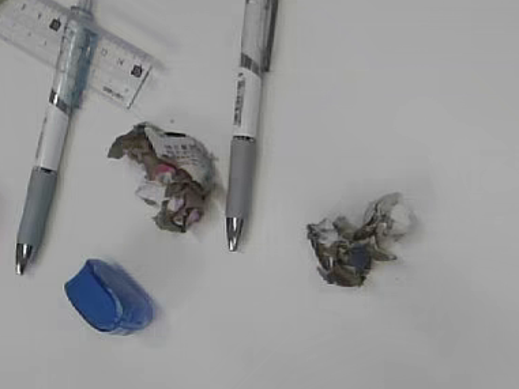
### Teleop here, how wide is the blue pencil sharpener at x=104, y=294 so I can set the jaws?
around 0.039 m

